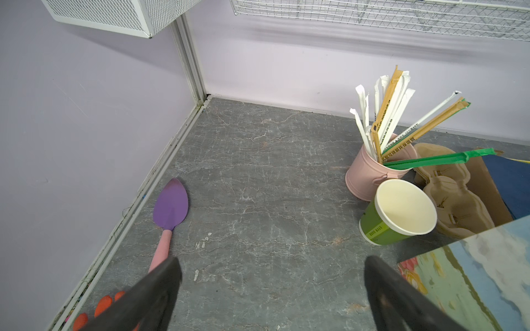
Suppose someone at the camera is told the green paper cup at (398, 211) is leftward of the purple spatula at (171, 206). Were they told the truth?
no
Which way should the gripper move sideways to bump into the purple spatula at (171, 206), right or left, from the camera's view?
left
